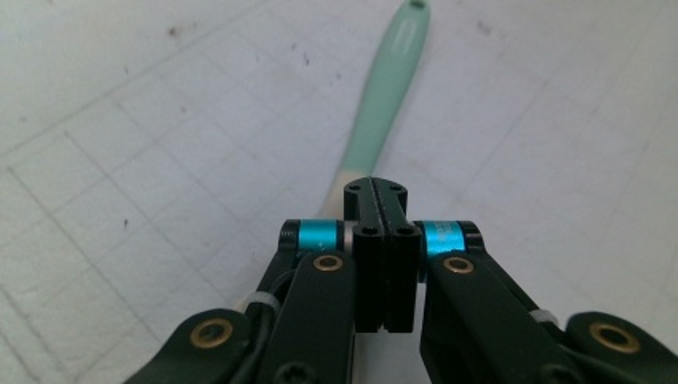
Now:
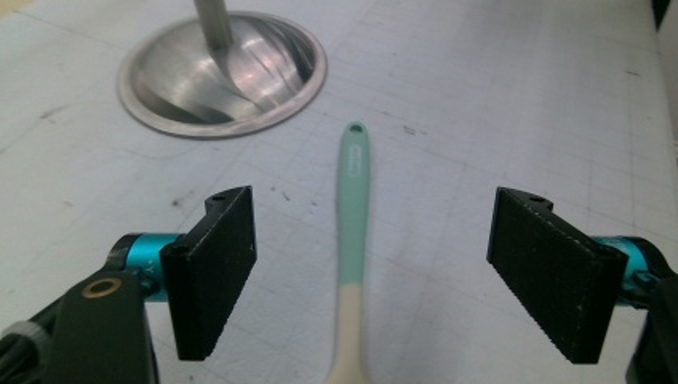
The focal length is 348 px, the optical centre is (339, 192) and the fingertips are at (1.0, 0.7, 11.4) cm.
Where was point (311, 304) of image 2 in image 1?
[297, 184]
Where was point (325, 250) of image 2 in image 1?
[335, 129]
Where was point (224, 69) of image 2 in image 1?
out of view
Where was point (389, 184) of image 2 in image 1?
[439, 80]
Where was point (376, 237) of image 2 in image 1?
[404, 132]
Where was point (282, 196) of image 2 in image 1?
[302, 56]
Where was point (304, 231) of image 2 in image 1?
[316, 102]
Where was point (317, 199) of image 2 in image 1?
[344, 72]
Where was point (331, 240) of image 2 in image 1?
[347, 121]
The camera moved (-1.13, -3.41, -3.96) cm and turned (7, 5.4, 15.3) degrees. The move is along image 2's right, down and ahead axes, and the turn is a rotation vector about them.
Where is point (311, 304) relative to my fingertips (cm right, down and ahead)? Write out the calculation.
Match in image 1: (297, 184)
Lens distortion: small
Without the rotation = (297, 184) rotated by (-7, -5.4, -15.3) degrees = (268, 242)
Parallax in y = 242 - 304 = -62 px
Pixels from centre = 242 - 192 = 50 px
Depth = (focal length · move down - pixels from centre · move ahead) / parallax = (348 · (-3.41) - 50 · (-3.96)) / (-62) = (-1186.68 - (-198)) / (-62) = -988.68 / (-62) = 15.9 cm
Right of the camera = (x - centre x) · depth / focal length = (311 - 339) · 15.9 / 348 = -1.3 cm
Down from the camera = (y - centre y) · depth / focal length = (304 - 192) · 15.9 / 348 = 5.1 cm
Offset = (right, down, depth) - fingertips = (-1.3, 5.1, 15.9) - (1.0, 0.7, 11.4) = (-2.3, 4.4, 4.5) cm
Would closing now pinch that exact spot? no
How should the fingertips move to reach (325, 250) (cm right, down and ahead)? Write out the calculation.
Match in image 1: (335, 129)
Lens distortion: small
Without the rotation = (335, 129) rotated by (-7, -5.4, -15.3) degrees = (292, 179)
Parallax in y = 179 - 250 = -71 px
Pixels from centre = 179 - 192 = -13 px
Depth = (focal length · move down - pixels from centre · move ahead) / parallax = (348 · (-3.41) - (-13) · (-3.96)) / (-71) = (-1186.68 - 51.48) / (-71) = -1238.16 / (-71) = 17.4 cm
Right of the camera = (x - centre x) · depth / focal length = (325 - 339) · 17.4 / 348 = -0.7 cm
Down from the camera = (y - centre y) · depth / focal length = (250 - 192) · 17.4 / 348 = 2.9 cm
Offset = (right, down, depth) - fingertips = (-0.7, 2.9, 17.4) - (1.0, 0.7, 11.4) = (-1.7, 2.2, 6.0) cm
Would closing now pinch that exact spot? no
